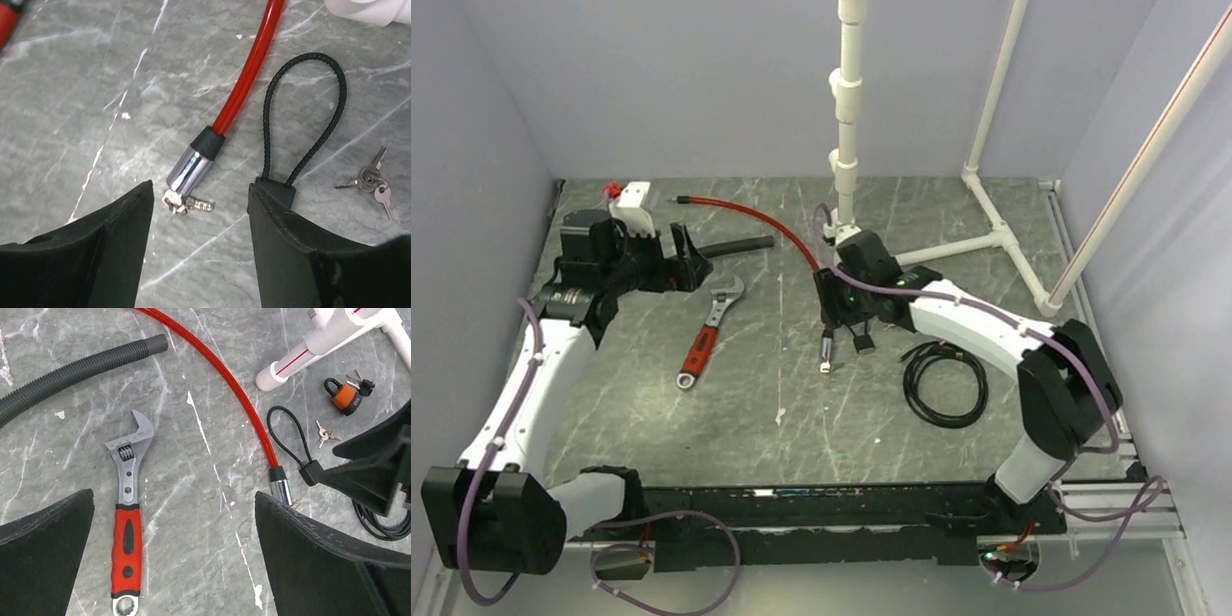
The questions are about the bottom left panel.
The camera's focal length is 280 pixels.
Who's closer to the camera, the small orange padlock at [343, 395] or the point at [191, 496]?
the point at [191, 496]
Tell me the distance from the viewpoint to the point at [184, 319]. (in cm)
roughly 43.2 cm
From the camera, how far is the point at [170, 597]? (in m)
roughly 0.347 m
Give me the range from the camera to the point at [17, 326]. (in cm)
roughly 33.4 cm
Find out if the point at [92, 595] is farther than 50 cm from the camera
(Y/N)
N
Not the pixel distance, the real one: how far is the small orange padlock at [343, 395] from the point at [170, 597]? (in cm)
roughly 43.9 cm
